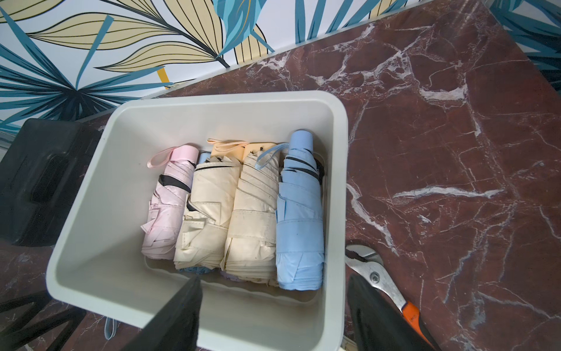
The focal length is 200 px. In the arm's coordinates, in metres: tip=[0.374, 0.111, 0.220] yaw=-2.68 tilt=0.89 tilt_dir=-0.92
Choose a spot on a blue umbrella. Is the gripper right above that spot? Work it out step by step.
Blue umbrella: pixel (299, 201)
Going straight down, the gripper lands at: (299, 275)
Error right in the image ≈ 0.002 m
Error up in the image ≈ 0.062 m
Image right, in the arm's axes = (cos(yaw), sin(yaw)) = (cos(-2.68), sin(-2.68)) = (-0.895, -0.445)
Image up, in the arm's axes = (-sin(yaw), cos(yaw)) = (0.445, -0.895)
Move = error right × image right + error up × image up = 0.002 × (-0.895, -0.445) + 0.062 × (0.445, -0.895) = (0.026, -0.056) m
New position = tip + move = (0.374, 0.111) + (0.026, -0.056) = (0.400, 0.055) m
Length of the move = √(0.026² + (-0.056)²) = 0.062 m
Lined up (within 0.02 m)? 0.062 ≥ 0.02, so no
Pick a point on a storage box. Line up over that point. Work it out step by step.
Storage box: pixel (102, 277)
Going straight down, the gripper lands at: (299, 275)
Error right in the image ≈ -0.226 m
Error up in the image ≈ -0.007 m
Image right, in the arm's axes = (cos(yaw), sin(yaw)) = (cos(-2.68), sin(-2.68)) = (-0.895, -0.445)
Image up, in the arm's axes = (-sin(yaw), cos(yaw)) = (0.445, -0.895)
Move = error right × image right + error up × image up = -0.226 × (-0.895, -0.445) + (-0.007) × (0.445, -0.895) = (0.199, 0.107) m
New position = tip + move = (0.374, 0.111) + (0.199, 0.107) = (0.573, 0.218) m
Length of the move = √(0.199² + 0.107²) = 0.226 m
Lined up already (within 0.02 m)? 0.226 ≥ 0.02, so no
